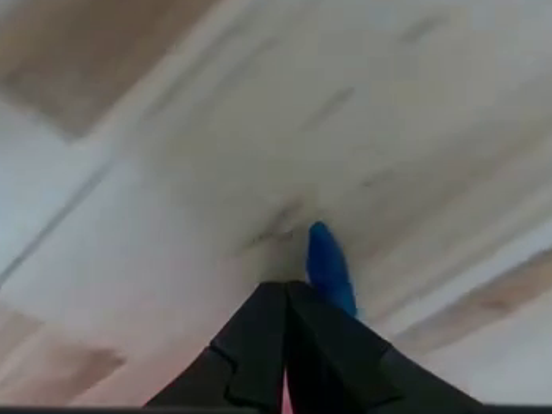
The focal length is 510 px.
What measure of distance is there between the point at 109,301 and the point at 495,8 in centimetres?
8.5

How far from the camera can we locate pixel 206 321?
0.11 m

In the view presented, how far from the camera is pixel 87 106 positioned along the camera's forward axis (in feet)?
0.24

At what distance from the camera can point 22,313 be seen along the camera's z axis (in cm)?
9.9

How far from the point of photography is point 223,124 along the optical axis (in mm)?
80

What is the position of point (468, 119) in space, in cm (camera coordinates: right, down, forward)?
(3.2, -1.5, 8.8)

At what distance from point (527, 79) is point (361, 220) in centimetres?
3.6

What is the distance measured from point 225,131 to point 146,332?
52 mm

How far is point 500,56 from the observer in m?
0.08

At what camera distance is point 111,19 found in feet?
0.22

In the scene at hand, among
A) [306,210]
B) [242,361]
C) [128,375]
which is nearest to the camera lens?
[242,361]

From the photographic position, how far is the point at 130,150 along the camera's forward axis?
8.0 cm

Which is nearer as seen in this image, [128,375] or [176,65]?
[176,65]

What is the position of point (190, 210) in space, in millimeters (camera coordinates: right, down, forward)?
(-15, 1, 90)

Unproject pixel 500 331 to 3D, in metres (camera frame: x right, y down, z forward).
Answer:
(0.057, 0.032, 0.132)

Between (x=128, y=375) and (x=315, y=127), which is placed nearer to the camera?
(x=315, y=127)

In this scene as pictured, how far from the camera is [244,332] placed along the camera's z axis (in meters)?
0.08

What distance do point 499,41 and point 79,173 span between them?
0.224ft

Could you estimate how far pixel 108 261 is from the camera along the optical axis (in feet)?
0.31

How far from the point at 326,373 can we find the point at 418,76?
0.05 m

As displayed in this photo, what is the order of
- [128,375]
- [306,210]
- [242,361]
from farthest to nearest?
[128,375], [306,210], [242,361]

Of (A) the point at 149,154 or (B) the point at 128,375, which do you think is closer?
(A) the point at 149,154
